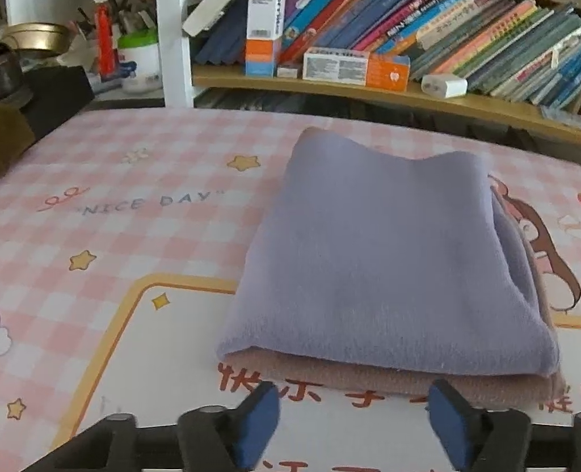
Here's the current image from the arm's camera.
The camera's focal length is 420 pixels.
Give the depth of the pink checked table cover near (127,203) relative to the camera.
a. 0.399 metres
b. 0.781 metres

a.

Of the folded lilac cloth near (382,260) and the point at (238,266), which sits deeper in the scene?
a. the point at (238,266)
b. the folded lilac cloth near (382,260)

a.

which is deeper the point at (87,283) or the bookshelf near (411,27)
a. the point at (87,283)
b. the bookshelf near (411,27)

b.

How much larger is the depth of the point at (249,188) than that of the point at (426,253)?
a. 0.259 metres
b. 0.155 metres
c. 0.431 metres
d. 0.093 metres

b.

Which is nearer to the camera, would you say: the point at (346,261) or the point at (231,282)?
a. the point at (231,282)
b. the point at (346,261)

b.

